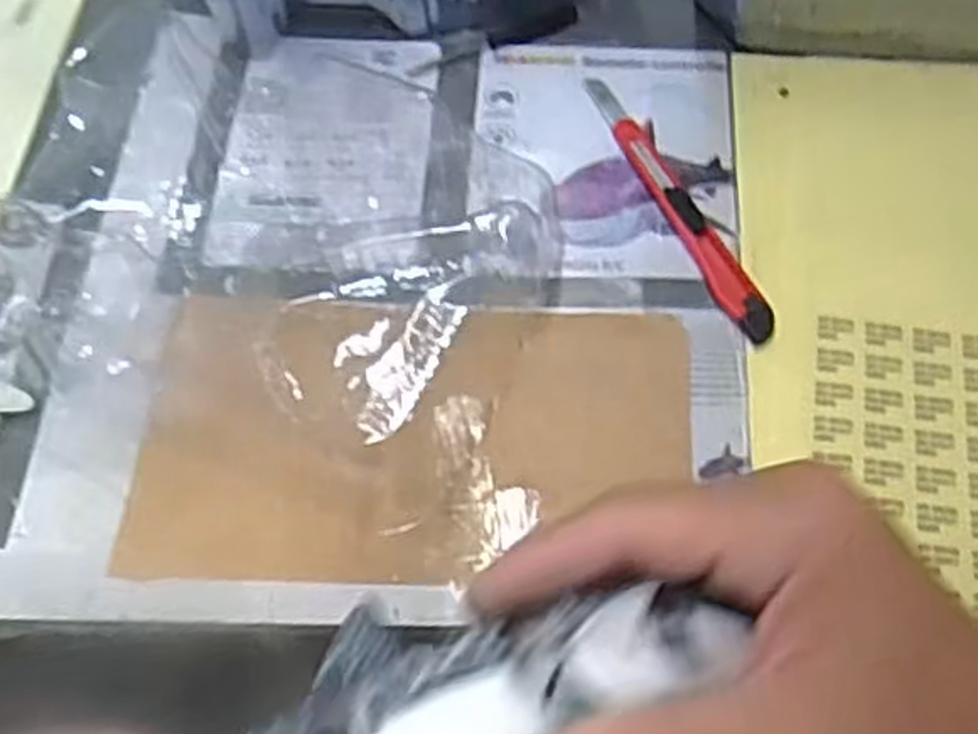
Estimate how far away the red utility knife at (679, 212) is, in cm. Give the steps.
Opposite edges: (587, 79), (768, 342)
Physical size across the view ≈ 14.1 cm
Size in the image = sqrt((768 - 587)^2 + (342 - 79)^2) = 319 px
Focal length ≈ 1040 px
Distance from the camera = focal length * physical size / size in the image = 1040 * 14.1 / 319 = 46.0 cm
